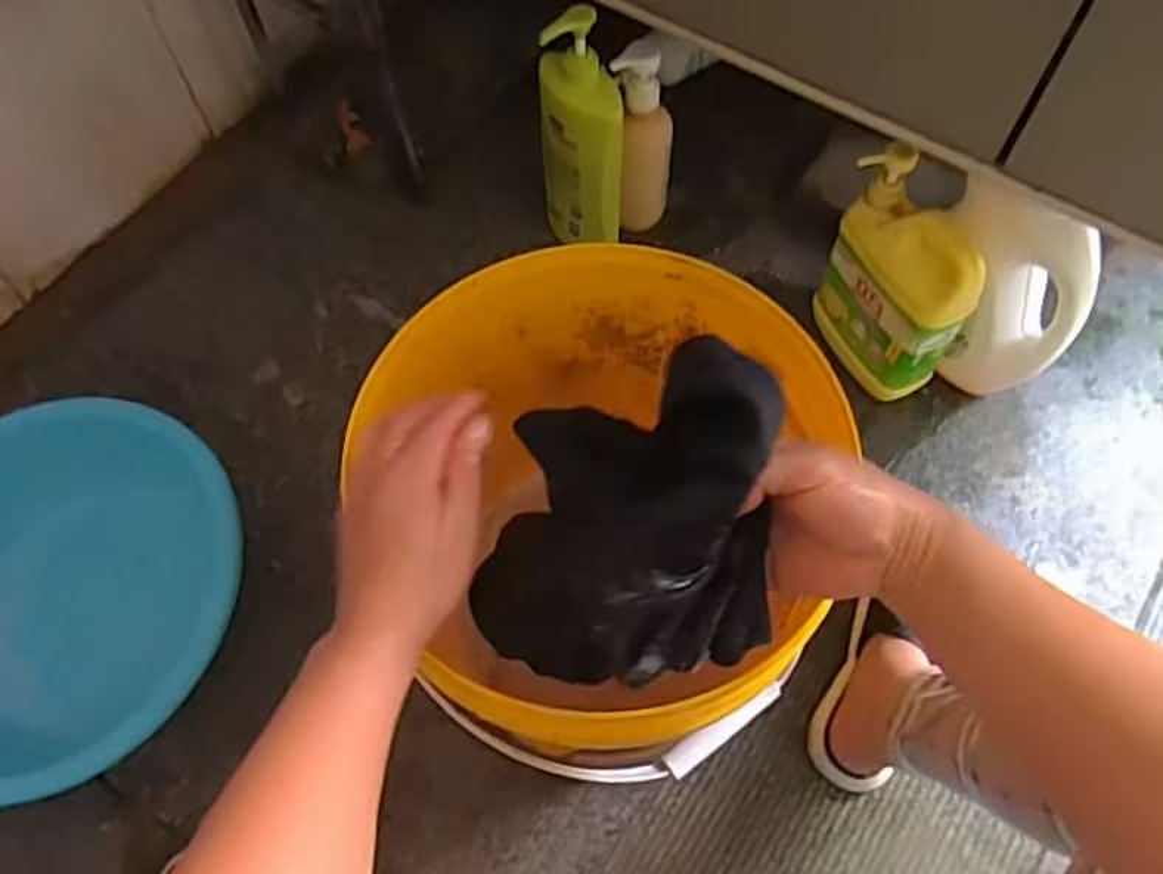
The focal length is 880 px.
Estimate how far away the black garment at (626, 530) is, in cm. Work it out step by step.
Opposite edges: (687, 338), (687, 671)
Physical size ≈ 15.3 cm
Apparent size = 671 − 338 = 333 px
Distance from the camera = focal length × physical size ÷ apparent size = 880 × 15.3 ÷ 333 = 40.4 cm
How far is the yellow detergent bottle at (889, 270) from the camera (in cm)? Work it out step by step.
Opposite edges: (919, 153), (847, 370)
Physical size ≈ 22.6 cm
Apparent size = √((919 − 847)² + (370 − 153)²) = 229 px
Distance from the camera = focal length × physical size ÷ apparent size = 880 × 22.6 ÷ 229 = 86.8 cm
